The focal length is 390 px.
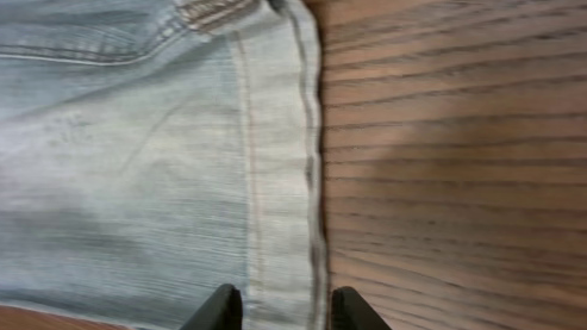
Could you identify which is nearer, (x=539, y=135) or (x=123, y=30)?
(x=539, y=135)

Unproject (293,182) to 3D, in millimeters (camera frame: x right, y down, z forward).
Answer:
(0, 9, 188)

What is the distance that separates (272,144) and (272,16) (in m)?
0.059

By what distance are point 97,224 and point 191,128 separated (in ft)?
0.350

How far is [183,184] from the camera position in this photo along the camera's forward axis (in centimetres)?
21.6

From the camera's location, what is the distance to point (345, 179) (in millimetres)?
178

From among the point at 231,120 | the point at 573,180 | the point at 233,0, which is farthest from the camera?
the point at 231,120

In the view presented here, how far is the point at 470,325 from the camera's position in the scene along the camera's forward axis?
0.170 m

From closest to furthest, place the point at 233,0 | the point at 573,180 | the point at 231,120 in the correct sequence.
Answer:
the point at 573,180, the point at 233,0, the point at 231,120

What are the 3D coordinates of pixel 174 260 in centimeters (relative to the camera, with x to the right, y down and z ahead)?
(-7.2, 5.8, 23.2)

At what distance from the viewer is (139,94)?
21.3 centimetres

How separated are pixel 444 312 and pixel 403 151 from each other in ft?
0.247

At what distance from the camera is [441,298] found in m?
0.173

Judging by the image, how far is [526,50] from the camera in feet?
0.462

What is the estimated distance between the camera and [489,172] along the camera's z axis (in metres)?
0.154

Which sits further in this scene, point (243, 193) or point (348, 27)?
point (243, 193)

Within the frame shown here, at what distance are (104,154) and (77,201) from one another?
0.152 feet

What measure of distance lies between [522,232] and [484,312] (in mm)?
40

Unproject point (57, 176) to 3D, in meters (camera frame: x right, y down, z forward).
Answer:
(-0.160, 0.008, 0.257)

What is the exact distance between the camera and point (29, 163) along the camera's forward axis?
26.6 cm

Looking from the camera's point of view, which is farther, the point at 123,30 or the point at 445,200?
the point at 123,30

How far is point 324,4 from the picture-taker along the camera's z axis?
0.543 ft

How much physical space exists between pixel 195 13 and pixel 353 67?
0.249ft
